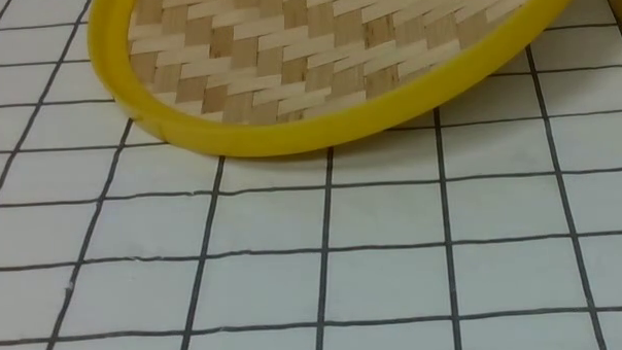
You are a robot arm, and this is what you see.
Query: Which one is more in the foreground, the point at (x=349, y=306) or the point at (x=128, y=230)?
Result: Looks like the point at (x=349, y=306).
Query: Which one is more in the foreground, the point at (x=257, y=347) or the point at (x=89, y=248)?
Result: Looks like the point at (x=257, y=347).
Query: Which one is more in the foreground, the point at (x=243, y=50) or the point at (x=602, y=212)?
Result: Looks like the point at (x=602, y=212).
Query: Between the point at (x=128, y=230) and the point at (x=349, y=306), what's the distance?
Result: Approximately 4.0 inches.
Query: In this image, is the point at (x=314, y=329) over 5.8 inches away from the camera? Write 1 for yes and 0 for no.
Result: 1
